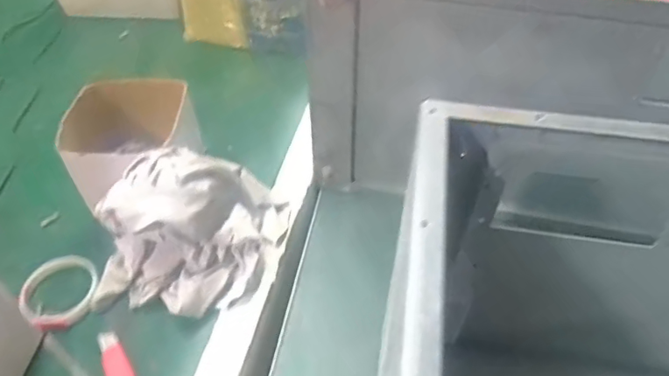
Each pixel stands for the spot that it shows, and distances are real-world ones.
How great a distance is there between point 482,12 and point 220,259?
0.378m

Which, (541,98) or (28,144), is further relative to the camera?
(28,144)

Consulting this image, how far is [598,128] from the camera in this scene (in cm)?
34.2

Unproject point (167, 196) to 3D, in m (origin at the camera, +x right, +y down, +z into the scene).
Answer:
(-0.172, 0.009, 0.557)

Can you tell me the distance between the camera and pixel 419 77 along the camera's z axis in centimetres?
59.0

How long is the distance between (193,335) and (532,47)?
46.1 cm

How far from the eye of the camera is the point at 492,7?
0.510 meters

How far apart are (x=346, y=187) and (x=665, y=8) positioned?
1.292 ft

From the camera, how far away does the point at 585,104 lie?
56.6 centimetres

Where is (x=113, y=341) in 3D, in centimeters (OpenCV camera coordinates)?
(-23.5, 16.4, 57.4)

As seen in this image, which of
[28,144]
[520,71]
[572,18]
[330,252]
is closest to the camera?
[572,18]

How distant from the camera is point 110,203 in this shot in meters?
0.580

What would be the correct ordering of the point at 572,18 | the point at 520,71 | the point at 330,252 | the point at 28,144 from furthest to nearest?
1. the point at 28,144
2. the point at 330,252
3. the point at 520,71
4. the point at 572,18

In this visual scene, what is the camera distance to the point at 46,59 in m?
0.948

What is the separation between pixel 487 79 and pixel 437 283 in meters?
0.374

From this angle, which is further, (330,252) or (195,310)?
(330,252)

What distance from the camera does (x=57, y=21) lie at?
101.7 cm

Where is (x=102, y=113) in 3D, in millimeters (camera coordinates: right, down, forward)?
(-294, -95, 684)

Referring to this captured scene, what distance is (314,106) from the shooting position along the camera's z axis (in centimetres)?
61.7

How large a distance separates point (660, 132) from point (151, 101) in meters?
0.580

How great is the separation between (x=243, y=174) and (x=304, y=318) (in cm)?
19.5

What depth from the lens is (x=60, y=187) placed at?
0.742 m

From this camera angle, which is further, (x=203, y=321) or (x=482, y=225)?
(x=203, y=321)
